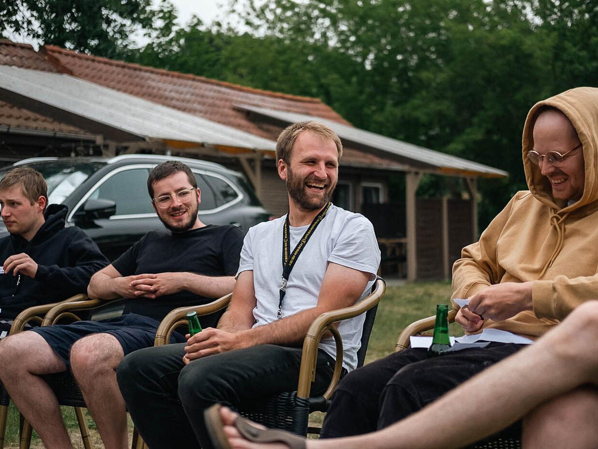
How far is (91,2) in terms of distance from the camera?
7.87 meters

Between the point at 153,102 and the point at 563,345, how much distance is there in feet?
51.3

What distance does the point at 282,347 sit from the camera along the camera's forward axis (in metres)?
3.07

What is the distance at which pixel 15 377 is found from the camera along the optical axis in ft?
11.6

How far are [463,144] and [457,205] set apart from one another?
601 centimetres

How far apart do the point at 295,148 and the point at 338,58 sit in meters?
30.1

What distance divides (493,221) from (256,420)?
1284 millimetres

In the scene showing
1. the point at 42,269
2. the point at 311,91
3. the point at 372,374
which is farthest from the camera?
the point at 311,91

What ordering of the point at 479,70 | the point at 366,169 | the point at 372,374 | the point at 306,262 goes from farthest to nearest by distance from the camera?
the point at 479,70 > the point at 366,169 > the point at 306,262 > the point at 372,374

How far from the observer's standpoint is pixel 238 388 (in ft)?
9.52

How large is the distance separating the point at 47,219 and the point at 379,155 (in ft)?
40.5

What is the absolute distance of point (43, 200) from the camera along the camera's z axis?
448cm

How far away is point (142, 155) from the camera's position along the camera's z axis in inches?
291

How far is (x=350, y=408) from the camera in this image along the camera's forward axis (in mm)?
2625

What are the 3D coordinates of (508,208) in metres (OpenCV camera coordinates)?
(0.90, -0.07, 3.26)

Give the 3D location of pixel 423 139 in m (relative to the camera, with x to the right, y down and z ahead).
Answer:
(4.77, -3.24, 29.16)

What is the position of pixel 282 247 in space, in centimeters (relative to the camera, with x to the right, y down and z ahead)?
(-7, 10, 341)

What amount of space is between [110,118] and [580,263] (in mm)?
8291

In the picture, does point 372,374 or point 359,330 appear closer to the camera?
point 372,374

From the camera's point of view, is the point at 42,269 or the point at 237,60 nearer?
the point at 42,269

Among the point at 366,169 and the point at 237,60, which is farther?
the point at 237,60

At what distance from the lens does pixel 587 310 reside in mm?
2086

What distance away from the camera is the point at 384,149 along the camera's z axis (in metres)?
15.7
